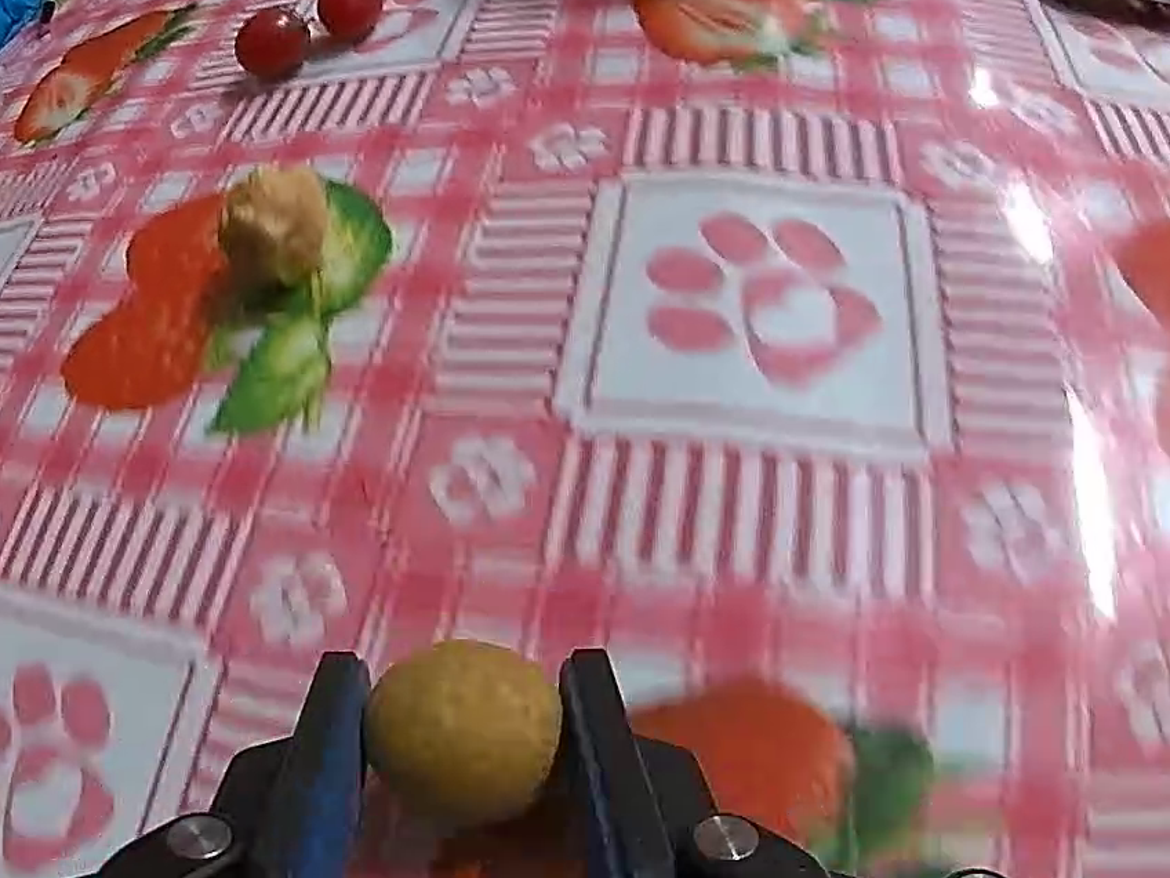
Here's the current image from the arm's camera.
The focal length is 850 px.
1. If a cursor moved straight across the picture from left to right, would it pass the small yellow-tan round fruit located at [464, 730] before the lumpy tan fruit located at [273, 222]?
no
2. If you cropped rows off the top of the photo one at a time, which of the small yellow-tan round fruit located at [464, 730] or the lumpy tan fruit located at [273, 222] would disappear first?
the lumpy tan fruit
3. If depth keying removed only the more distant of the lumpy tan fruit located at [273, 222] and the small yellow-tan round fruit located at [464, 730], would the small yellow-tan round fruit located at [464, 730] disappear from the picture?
no
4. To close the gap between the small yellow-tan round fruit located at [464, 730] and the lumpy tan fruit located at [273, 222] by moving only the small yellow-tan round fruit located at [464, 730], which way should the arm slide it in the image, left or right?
left
